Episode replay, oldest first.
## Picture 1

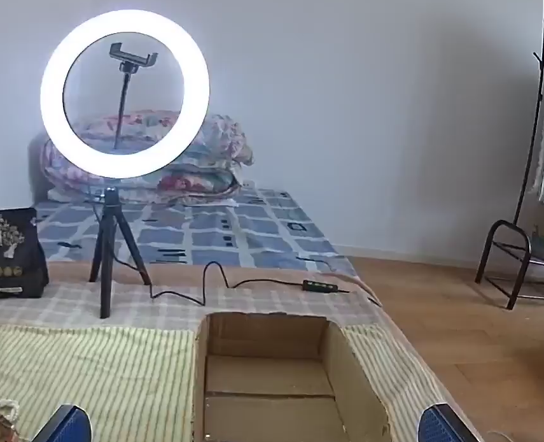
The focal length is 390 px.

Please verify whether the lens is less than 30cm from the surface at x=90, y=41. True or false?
false

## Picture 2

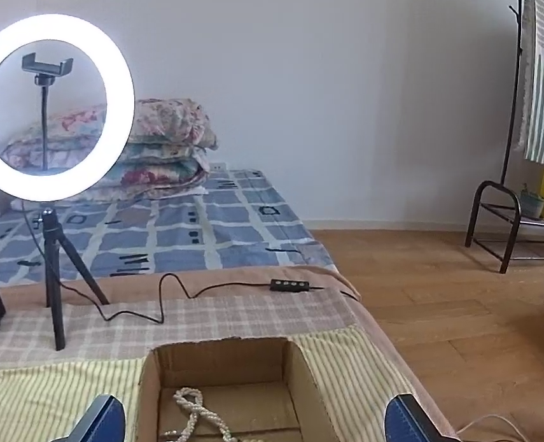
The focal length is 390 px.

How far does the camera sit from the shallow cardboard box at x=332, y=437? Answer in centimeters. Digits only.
30.3

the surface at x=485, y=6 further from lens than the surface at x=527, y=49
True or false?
true

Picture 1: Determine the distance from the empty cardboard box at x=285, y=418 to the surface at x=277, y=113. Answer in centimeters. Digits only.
159.1

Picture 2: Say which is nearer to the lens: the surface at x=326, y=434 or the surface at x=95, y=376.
surface at x=326, y=434

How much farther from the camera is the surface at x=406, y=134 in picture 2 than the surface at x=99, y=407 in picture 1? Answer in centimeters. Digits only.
152.1

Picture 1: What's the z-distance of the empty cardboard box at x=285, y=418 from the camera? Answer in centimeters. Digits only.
38.2

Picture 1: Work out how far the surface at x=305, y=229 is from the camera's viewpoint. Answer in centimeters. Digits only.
125.6

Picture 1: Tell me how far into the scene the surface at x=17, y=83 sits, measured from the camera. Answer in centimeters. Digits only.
101.0

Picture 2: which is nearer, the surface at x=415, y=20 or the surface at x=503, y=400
surface at x=503, y=400

